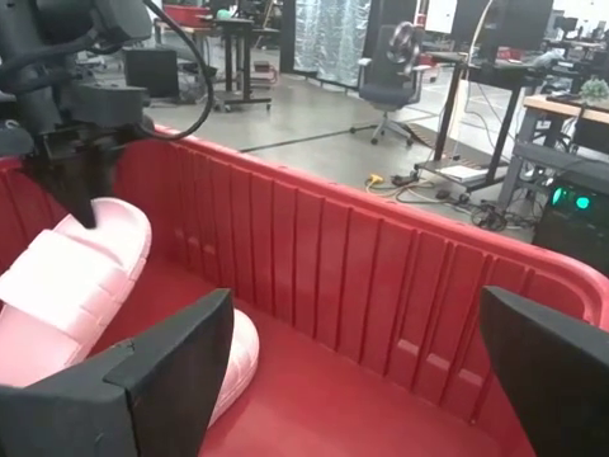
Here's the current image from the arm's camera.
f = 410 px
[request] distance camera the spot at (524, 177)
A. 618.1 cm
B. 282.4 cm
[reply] B
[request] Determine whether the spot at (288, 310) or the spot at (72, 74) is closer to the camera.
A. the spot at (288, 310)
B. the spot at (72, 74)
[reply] B
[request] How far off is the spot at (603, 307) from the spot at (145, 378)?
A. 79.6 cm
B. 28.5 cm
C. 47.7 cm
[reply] B
